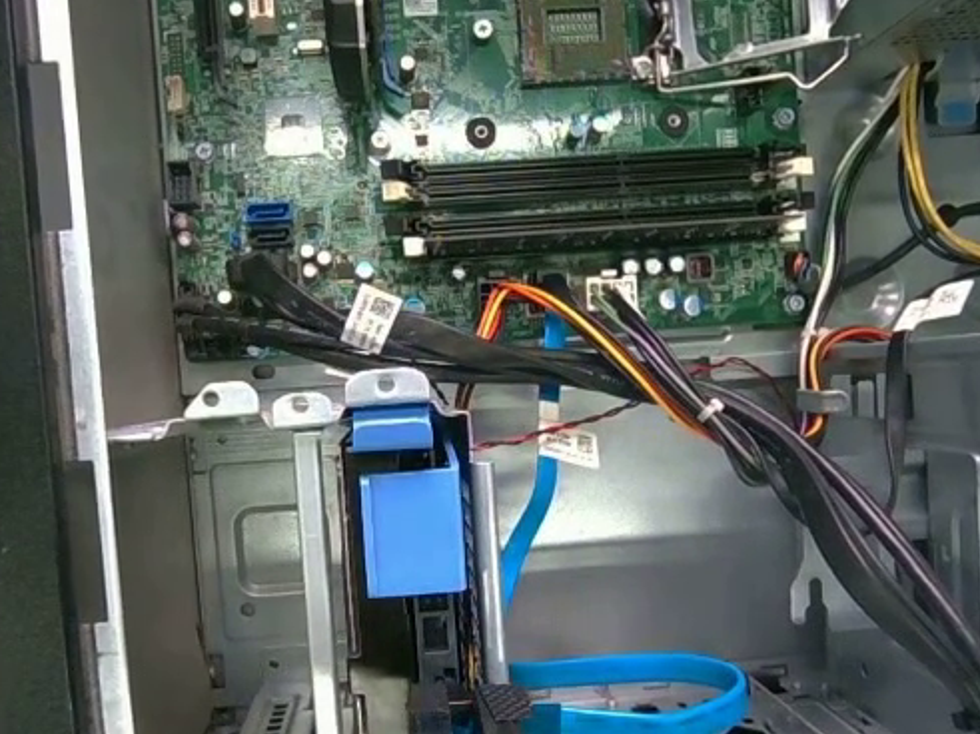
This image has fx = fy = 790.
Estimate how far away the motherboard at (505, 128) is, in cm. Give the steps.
Actual span ≈ 24.6 cm
Endpoints: (164, 128), (799, 128)
Apparent span = 799 − 164 = 635 px
Distance from the camera = focal length × actual span ÷ apparent span = 790 × 24.6 ÷ 635 = 30.6 cm
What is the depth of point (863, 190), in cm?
31.9
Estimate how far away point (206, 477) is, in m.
0.319
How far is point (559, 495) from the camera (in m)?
0.330
